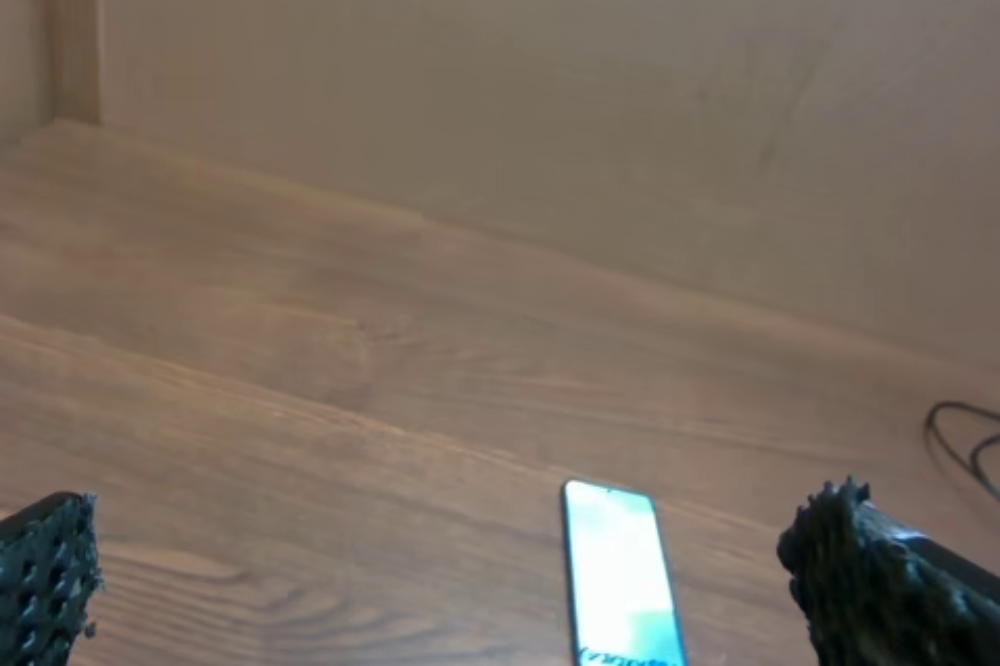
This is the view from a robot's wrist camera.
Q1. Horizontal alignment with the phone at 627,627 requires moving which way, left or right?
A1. Easy: right.

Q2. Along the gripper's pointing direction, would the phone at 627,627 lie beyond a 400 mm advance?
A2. nope

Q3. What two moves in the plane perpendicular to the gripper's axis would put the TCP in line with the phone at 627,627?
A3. Go 139 mm right and 334 mm down.

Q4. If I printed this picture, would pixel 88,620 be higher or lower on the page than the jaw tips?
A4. Pixel 88,620 is lower in the picture.

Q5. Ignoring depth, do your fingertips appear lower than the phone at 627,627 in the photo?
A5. Nope.

